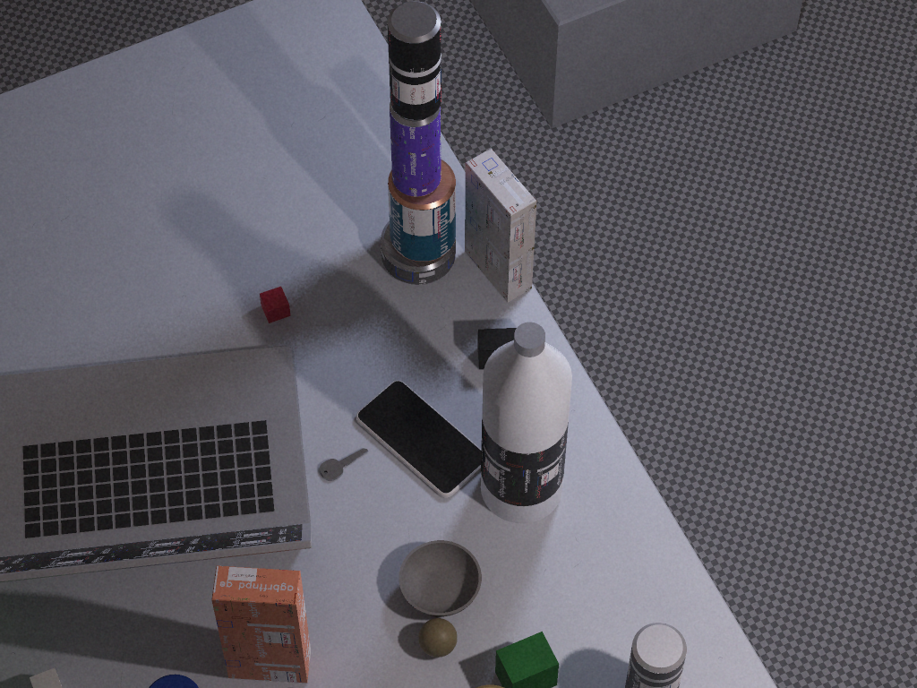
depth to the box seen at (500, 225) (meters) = 2.44
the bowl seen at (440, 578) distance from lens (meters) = 2.36
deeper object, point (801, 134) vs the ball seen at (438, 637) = point (801, 134)
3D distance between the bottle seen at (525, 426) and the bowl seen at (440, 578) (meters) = 0.23
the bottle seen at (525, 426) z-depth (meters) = 2.22
